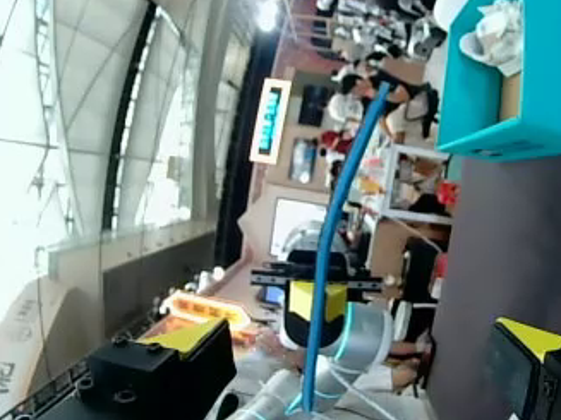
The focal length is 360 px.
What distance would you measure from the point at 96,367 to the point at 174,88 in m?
7.234

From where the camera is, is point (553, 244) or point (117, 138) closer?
point (553, 244)

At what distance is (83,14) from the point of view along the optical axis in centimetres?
430.2

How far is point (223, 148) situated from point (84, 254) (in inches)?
149.59

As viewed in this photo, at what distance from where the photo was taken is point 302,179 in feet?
23.717

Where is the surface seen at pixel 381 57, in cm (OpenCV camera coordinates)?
(149.3, -237.7, 508.9)

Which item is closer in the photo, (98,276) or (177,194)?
(98,276)

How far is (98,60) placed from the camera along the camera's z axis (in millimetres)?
4915

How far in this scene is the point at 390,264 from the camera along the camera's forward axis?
2670mm

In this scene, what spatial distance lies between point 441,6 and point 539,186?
1.104 meters

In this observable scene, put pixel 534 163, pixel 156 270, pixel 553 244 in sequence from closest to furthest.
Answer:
1. pixel 553 244
2. pixel 534 163
3. pixel 156 270

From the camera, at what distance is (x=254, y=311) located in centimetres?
560.0

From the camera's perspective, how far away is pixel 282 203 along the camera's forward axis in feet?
24.355

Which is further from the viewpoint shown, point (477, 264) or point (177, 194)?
point (177, 194)

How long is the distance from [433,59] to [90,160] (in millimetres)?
5357

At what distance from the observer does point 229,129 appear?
760.9 centimetres

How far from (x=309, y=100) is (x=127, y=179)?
3.771 meters

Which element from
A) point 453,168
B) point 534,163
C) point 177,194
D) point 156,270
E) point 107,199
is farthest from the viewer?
point 177,194

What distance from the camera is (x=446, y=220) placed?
2.514 metres

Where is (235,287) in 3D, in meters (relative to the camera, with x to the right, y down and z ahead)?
(-0.867, 1.432, 6.665)

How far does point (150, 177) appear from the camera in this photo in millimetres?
6556

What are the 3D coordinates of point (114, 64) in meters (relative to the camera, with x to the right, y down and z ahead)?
(-2.897, -2.315, 5.247)

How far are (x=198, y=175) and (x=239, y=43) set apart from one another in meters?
2.868
